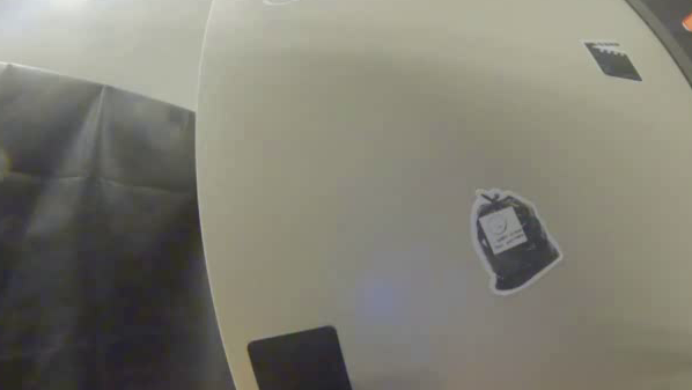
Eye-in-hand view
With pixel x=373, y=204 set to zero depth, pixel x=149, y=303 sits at 0.545 meters.
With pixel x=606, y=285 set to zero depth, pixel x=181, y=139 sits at 0.825 meters.
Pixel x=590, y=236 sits 0.161 meters from the camera.
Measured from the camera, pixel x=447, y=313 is 0.153 meters away.
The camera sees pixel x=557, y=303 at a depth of 0.149 meters.
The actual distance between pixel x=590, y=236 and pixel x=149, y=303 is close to 0.821 meters.
